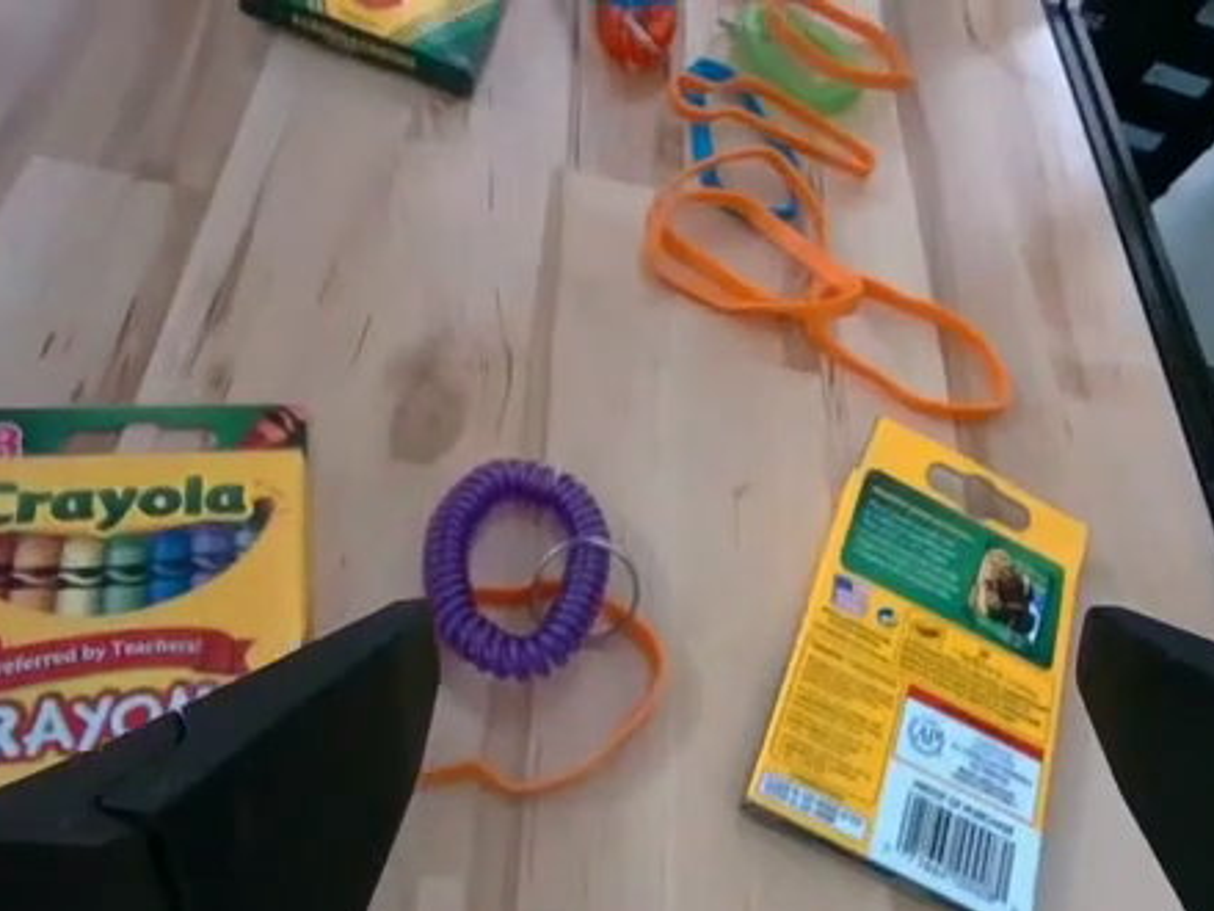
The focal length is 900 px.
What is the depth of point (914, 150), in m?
0.352
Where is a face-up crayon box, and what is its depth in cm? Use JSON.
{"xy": [92, 600], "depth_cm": 17.6}
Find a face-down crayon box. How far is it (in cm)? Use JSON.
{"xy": [936, 663], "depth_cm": 22.7}
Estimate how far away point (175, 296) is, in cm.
22.5
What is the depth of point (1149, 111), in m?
0.589
